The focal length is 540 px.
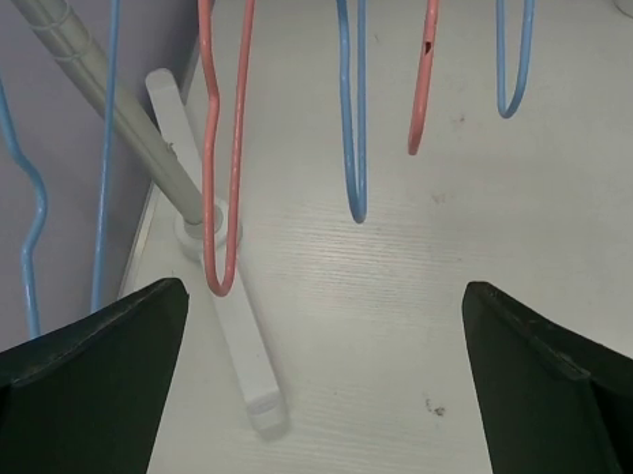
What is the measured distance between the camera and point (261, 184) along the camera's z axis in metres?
0.519

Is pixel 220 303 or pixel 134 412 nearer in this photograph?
pixel 134 412

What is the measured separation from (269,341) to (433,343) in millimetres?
140

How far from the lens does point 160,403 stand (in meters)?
0.135

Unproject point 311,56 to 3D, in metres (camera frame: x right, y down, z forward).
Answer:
(-0.005, -0.192, 0.565)

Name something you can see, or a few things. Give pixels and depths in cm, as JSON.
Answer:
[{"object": "table", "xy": [344, 337], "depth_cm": 45.7}]

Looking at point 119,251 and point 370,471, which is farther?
point 119,251

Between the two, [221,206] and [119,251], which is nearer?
[221,206]

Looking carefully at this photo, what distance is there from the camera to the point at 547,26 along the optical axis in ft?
1.757

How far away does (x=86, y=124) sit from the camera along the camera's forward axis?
0.469 m

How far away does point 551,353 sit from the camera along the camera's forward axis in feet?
0.291

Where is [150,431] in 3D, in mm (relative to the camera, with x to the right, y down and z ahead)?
(-39, 46, 129)

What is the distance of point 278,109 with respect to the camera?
0.547m

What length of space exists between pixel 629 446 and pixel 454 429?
385 millimetres

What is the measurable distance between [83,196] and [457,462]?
38.4 cm

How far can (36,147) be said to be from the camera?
0.413 meters

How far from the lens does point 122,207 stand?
0.525 meters

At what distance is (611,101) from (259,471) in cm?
46.3
